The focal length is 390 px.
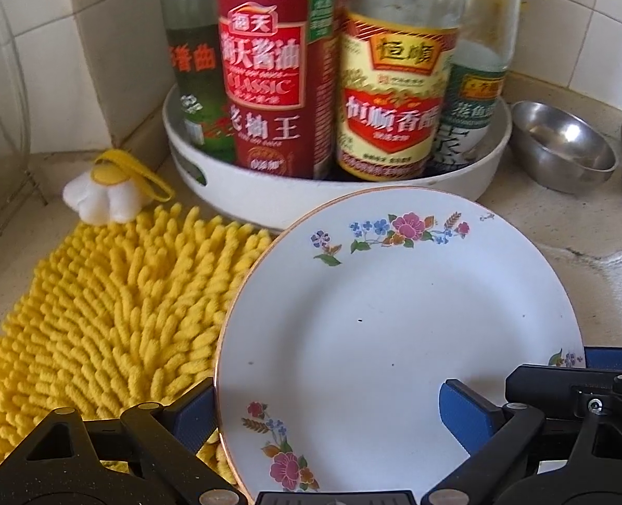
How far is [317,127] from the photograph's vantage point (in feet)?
0.685

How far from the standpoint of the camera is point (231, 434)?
120mm

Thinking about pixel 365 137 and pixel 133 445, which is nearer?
pixel 133 445

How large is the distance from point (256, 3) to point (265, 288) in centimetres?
12.5

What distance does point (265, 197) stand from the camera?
0.235 meters

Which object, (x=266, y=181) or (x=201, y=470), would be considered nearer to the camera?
(x=201, y=470)

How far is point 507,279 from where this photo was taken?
158mm

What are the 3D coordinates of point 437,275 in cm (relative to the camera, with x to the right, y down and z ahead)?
(5.4, 1.0, 16.1)

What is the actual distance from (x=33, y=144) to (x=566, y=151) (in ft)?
1.662

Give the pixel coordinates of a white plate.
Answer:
(390, 338)

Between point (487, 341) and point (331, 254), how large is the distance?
0.250ft

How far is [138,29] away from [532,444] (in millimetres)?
355

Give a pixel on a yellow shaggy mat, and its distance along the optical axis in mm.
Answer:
[93, 318], 211 mm

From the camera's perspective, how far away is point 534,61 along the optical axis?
0.386 metres

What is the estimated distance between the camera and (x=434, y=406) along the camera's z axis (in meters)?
0.137

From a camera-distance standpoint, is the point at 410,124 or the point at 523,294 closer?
the point at 523,294

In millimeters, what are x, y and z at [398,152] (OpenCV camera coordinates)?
(49, -58, 214)

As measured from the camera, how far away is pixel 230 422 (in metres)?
0.123

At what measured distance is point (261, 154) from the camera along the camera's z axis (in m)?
0.217
